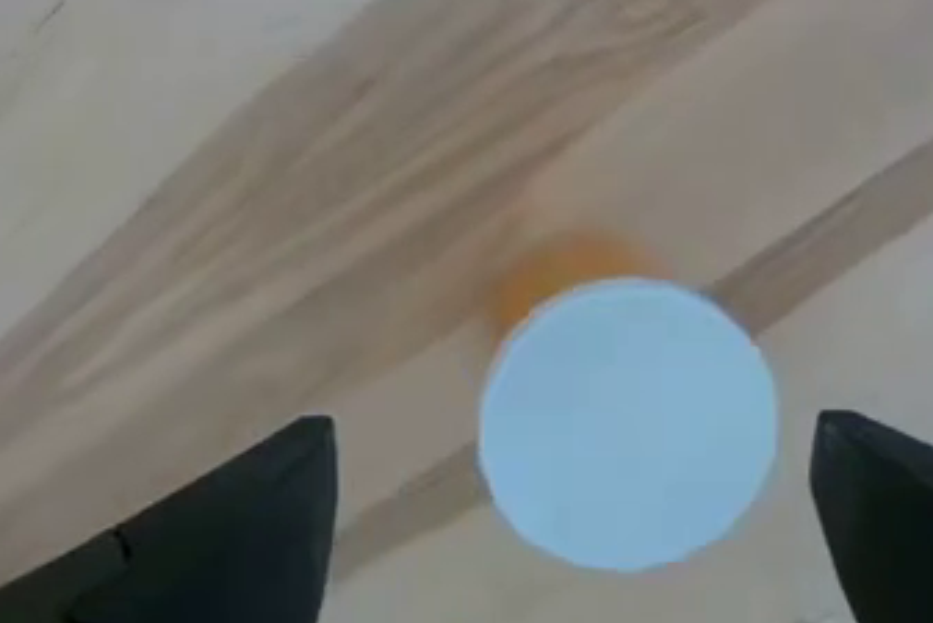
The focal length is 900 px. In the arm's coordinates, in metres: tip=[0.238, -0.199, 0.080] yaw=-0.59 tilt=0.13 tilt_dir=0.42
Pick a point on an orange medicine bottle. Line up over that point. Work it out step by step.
Orange medicine bottle: pixel (629, 416)
Going straight down, the gripper lands at: (554, 399)
Error right in the image ≈ 0.011 m
Error up in the image ≈ -0.002 m
Image right, in the arm's axes = (cos(yaw), sin(yaw)) = (cos(-0.59), sin(-0.59)) = (0.831, -0.556)
Image up, in the arm's axes = (-sin(yaw), cos(yaw)) = (0.556, 0.831)
Move = error right * image right + error up * image up = 0.011 * (0.831, -0.556) + (-0.002) * (0.556, 0.831) = (0.008, -0.008) m
New position = tip + move = (0.238, -0.199) + (0.008, -0.008) = (0.246, -0.207) m
Length of the move = sqrt(0.008^2 + (-0.008)^2) = 0.011 m
Already lined up (within 0.02 m)? 0.011 < 0.02, so yes
